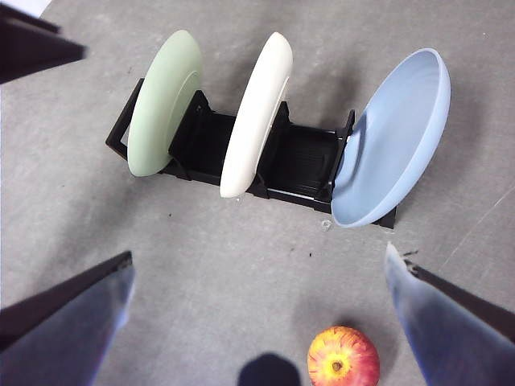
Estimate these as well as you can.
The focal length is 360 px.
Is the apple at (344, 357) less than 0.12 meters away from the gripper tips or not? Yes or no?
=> No
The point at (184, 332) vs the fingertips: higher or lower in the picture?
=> Lower
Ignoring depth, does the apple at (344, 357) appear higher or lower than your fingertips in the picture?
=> Lower
